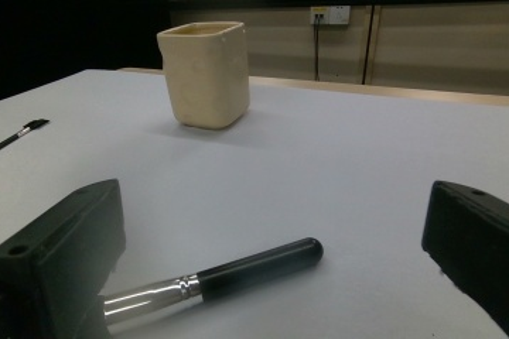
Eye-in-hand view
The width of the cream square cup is 3.8 inches.
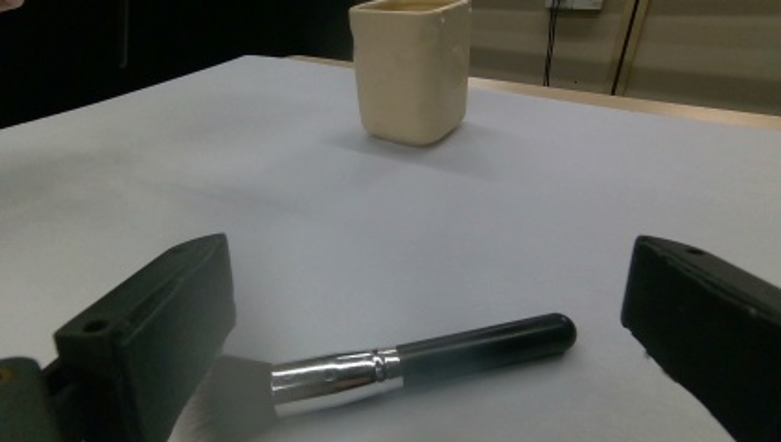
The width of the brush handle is 0.6 inches.
